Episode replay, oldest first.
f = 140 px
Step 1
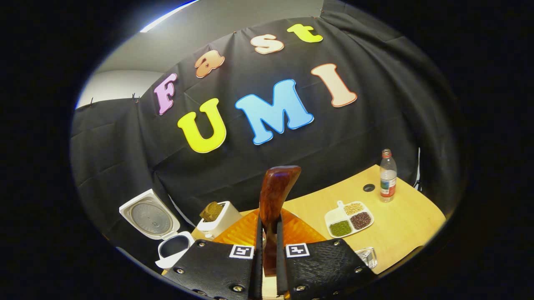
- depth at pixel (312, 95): 63 cm
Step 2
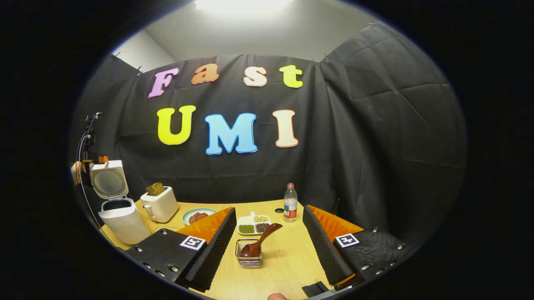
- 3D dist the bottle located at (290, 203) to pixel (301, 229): 15 cm
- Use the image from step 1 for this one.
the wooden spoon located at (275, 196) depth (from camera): 9 cm
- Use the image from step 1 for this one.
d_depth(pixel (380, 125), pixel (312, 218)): 11 cm
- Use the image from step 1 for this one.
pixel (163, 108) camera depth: 71 cm
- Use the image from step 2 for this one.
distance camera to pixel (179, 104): 79 cm
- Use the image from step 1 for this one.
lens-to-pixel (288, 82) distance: 63 cm
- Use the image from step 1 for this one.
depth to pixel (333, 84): 59 cm
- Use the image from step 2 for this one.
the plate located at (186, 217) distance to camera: 52 cm
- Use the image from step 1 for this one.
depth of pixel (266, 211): 10 cm
